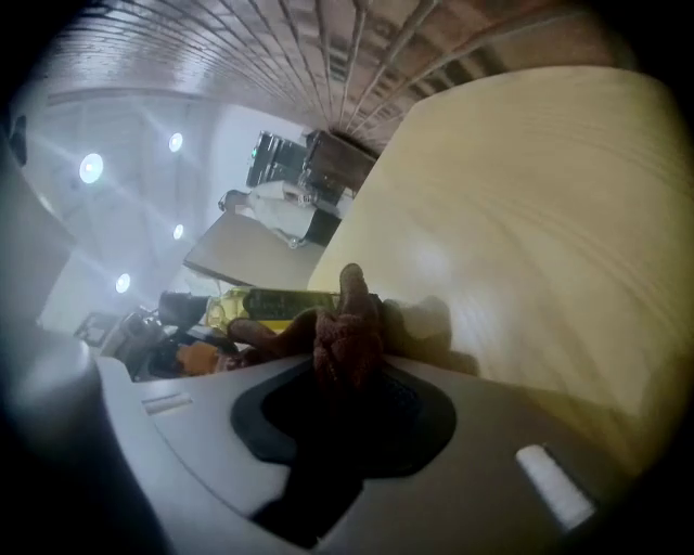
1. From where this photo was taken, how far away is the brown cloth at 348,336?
I'd say 8.3 centimetres.
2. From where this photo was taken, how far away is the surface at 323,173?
I'd say 159.4 centimetres.
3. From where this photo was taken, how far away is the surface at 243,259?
I'd say 152.4 centimetres.
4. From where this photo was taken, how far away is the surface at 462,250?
I'd say 9.6 centimetres.
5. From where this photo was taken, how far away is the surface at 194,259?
I'd say 123.6 centimetres.
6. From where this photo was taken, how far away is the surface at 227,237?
I'd say 155.9 centimetres.
